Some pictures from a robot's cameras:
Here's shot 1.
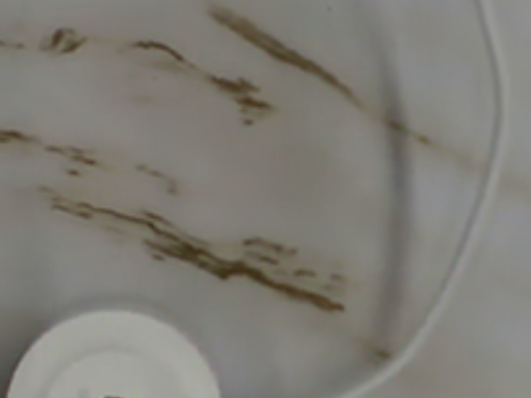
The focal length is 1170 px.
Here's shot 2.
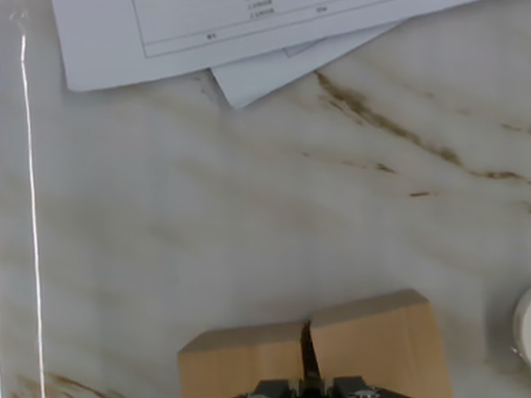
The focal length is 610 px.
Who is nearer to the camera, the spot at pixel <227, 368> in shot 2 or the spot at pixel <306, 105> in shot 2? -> That's the spot at pixel <227, 368> in shot 2.
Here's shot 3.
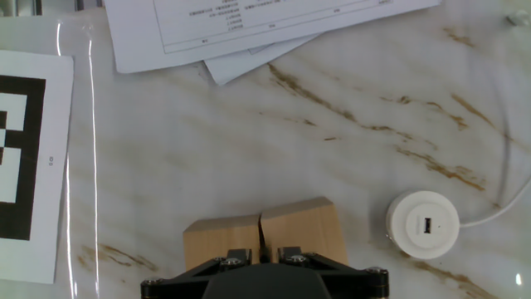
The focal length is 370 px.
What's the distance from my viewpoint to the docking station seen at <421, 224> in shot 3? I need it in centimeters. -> Roughly 32.5 centimeters.
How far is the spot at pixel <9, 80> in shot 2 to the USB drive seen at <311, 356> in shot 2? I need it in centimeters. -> Somewhere around 23.2 centimeters.
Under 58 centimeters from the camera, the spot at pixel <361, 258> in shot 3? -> Yes
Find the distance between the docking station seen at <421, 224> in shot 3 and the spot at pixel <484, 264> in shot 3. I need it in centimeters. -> 7.9 centimeters or so.
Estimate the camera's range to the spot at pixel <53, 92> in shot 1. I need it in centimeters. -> Maybe 33.2 centimeters.
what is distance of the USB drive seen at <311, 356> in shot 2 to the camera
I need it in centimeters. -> Looks like 29.3 centimeters.
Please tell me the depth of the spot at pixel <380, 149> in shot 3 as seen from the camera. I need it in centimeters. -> I'd say 34.9 centimeters.
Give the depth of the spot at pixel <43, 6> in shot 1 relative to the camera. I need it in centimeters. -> Looks like 33.0 centimeters.
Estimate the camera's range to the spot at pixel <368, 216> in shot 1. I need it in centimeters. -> Approximately 34.2 centimeters.
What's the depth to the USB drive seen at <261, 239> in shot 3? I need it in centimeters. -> Somewhere near 29.2 centimeters.
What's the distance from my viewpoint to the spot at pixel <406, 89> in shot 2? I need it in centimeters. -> 34.9 centimeters from the camera.
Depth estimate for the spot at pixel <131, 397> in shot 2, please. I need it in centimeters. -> Close to 35.4 centimeters.
